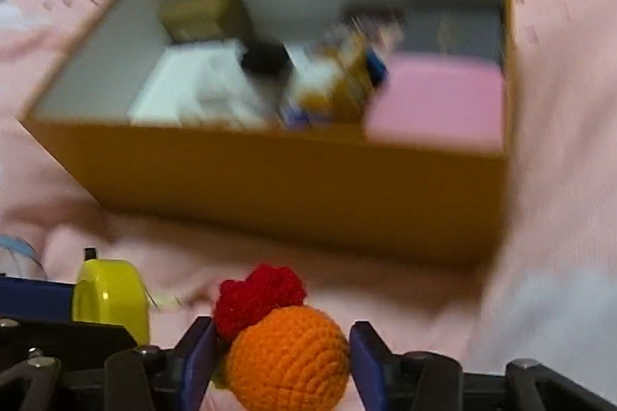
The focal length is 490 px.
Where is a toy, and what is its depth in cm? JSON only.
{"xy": [287, 360], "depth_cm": 12.5}
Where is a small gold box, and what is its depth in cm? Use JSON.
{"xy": [215, 11], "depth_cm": 37.5}
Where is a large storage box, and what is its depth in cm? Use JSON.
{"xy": [327, 187], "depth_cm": 24.8}
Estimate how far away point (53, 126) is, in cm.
27.9
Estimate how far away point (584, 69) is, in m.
0.23
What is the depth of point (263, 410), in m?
0.13
